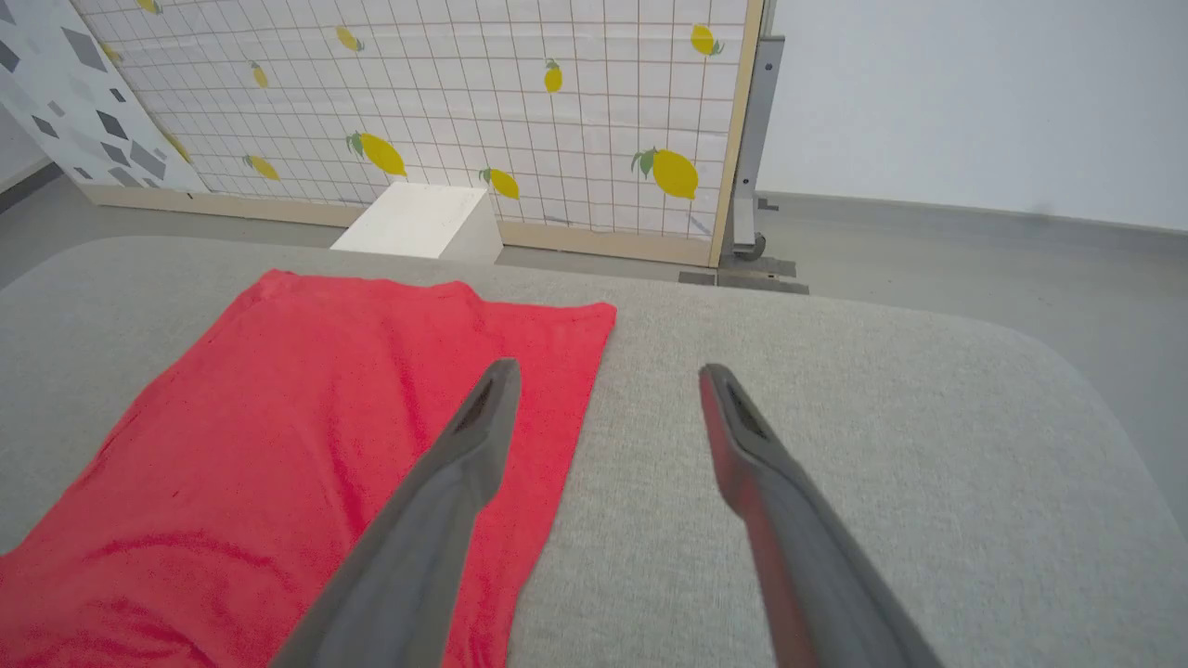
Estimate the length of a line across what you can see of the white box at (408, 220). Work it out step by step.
Physical span ~ 26.9 cm
Edge pixels: (359, 217), (497, 226)
Apparent span = sqrt((497 - 359)**2 + (226 - 217)**2) = 138 px
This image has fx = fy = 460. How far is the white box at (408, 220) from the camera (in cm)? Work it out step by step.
Depth = focal length * physical span / apparent span = 460 * 26.9 / 138 = 89.7 cm
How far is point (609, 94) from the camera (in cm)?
72.8
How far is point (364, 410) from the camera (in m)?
0.312
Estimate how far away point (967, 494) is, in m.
0.257
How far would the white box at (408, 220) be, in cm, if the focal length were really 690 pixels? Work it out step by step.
Depth = focal length * physical span / apparent span = 690 * 26.9 / 138 = 134.5 cm
